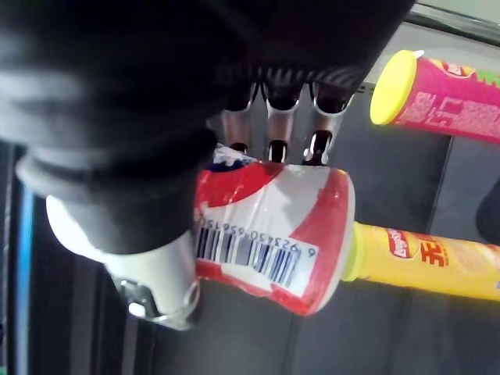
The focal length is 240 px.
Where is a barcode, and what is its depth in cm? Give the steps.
Position in the image: (275, 262)
Edge pixels: (197, 235), (294, 268)
Size in the image = √((294 - 197)² + (268 - 235)²) = 102 px
True size ≈ 4.0 cm
Distance from the camera = focal length × true size / size in the image = 240 × 4.0 / 102 = 9.4 cm
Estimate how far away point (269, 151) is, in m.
0.152
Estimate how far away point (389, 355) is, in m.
0.479
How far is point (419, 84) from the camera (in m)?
0.201
